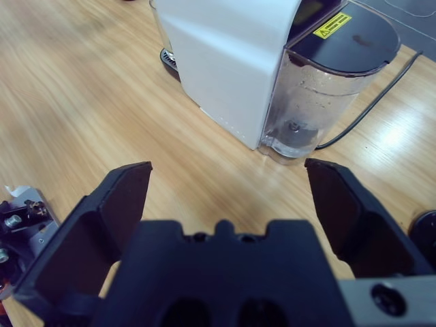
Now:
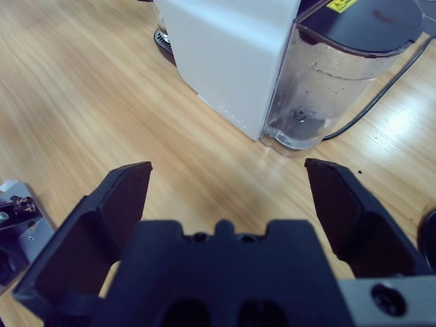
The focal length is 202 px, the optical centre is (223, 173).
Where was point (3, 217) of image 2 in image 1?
[16, 220]
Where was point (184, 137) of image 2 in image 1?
[187, 147]
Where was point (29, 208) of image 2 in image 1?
[41, 211]
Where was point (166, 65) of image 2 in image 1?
[171, 80]
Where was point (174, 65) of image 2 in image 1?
[179, 81]
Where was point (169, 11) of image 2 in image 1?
[175, 35]
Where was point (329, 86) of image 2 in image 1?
[317, 101]
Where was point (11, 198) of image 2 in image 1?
[25, 202]
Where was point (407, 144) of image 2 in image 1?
[395, 152]
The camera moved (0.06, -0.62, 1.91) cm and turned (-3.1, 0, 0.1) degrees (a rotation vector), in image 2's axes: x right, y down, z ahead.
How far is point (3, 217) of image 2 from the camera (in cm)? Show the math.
Same point in image 1: (16, 220)
Lens distortion: too large to triangulate
Depth: about 22.7 cm
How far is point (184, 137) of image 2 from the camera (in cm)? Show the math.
Same point in image 1: (187, 147)
Lens distortion: small
Corrected for the turn = (187, 147) rotated by (3.1, 0, -0.1) degrees = (187, 136)
Parallax in x = 187 - 184 = 3 px, too small to triangulate
Depth: about 30.0 cm
